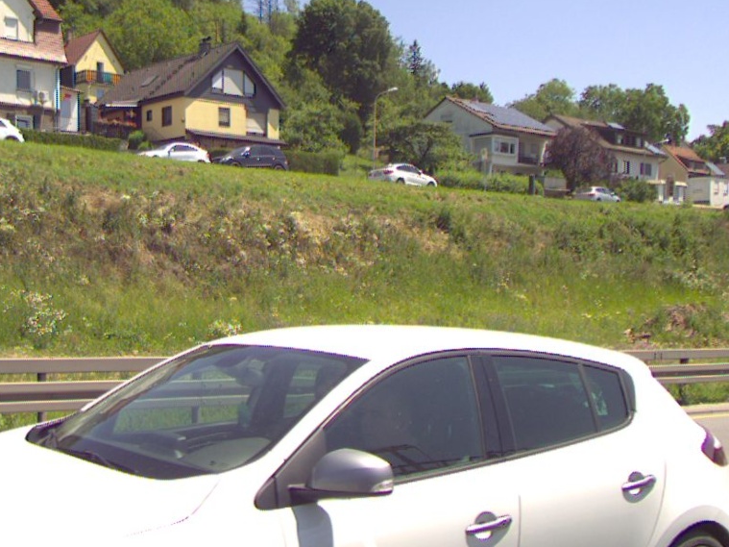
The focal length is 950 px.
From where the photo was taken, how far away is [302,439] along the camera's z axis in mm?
3676

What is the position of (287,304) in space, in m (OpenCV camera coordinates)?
(-2.42, 0.91, 29.71)

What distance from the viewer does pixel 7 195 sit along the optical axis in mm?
26760

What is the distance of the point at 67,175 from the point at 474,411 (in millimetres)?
29066

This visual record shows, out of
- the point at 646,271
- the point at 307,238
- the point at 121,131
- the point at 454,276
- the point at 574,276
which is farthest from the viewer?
the point at 121,131

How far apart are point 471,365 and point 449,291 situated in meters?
33.2

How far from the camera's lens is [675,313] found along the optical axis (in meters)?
34.9

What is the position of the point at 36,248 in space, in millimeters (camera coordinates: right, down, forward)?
(-9146, -714, 25417)

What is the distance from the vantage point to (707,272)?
5231 centimetres

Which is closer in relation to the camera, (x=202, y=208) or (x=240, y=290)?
(x=240, y=290)

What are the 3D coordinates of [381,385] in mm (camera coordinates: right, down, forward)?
(81, 579, 5217)

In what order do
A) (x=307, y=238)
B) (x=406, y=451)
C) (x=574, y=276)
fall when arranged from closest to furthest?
(x=406, y=451) → (x=307, y=238) → (x=574, y=276)

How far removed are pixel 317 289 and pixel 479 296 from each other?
861cm

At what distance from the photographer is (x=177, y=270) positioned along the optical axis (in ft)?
97.5

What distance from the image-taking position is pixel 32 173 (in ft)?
98.2

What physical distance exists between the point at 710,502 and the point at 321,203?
3692 cm

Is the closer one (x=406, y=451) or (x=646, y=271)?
(x=406, y=451)

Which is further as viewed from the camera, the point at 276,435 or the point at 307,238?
the point at 307,238

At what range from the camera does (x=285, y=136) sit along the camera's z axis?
76.3m

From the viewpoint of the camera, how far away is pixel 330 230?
3712 centimetres

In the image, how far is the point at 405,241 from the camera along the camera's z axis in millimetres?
40541

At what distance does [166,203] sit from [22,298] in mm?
11006

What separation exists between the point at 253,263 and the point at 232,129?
37.3 m
